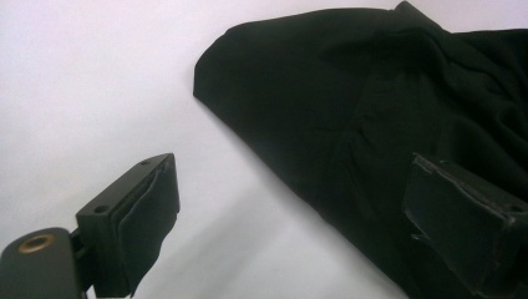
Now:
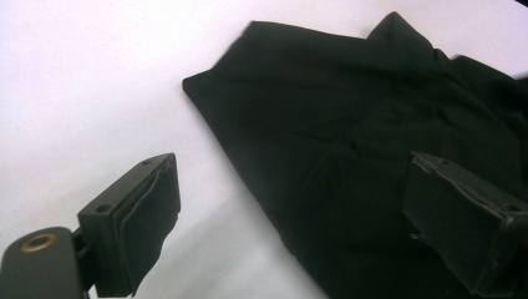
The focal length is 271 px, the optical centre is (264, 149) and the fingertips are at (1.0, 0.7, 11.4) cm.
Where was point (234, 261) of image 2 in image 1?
[266, 237]
